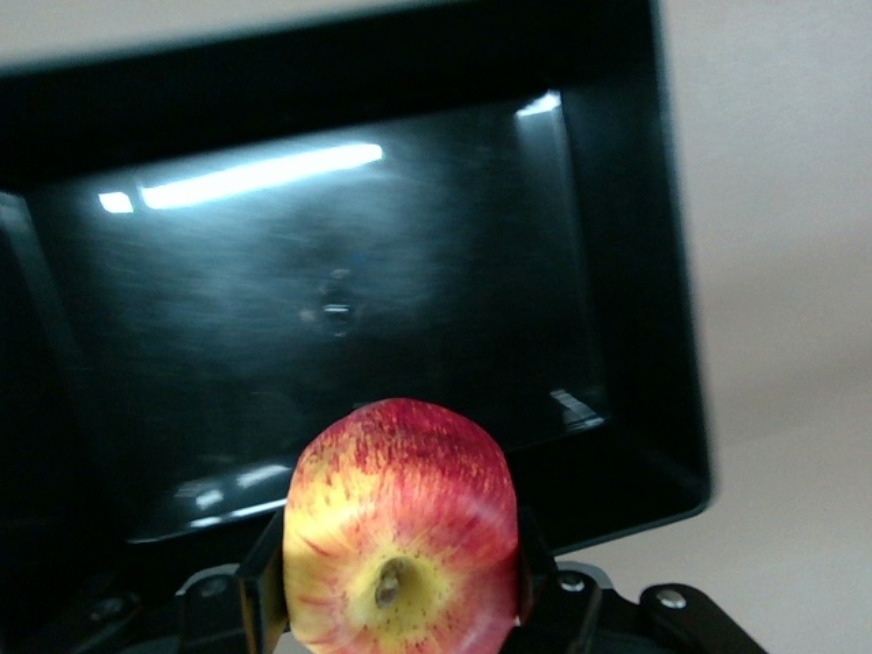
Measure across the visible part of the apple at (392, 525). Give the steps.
Actual span ≈ 6.2 cm
Edge pixels: (284, 525), (518, 525)
Apparent span = 518 - 284 = 234 px
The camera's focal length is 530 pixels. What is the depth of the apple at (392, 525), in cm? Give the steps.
Depth = focal length * actual span / apparent span = 530 * 6.2 / 234 = 14.0 cm
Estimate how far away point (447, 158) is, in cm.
29.9
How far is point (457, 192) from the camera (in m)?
0.303
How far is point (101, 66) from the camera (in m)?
0.179
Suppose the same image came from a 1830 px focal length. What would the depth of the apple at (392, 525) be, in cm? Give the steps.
Depth = focal length * actual span / apparent span = 1830 * 6.2 / 234 = 48.5 cm
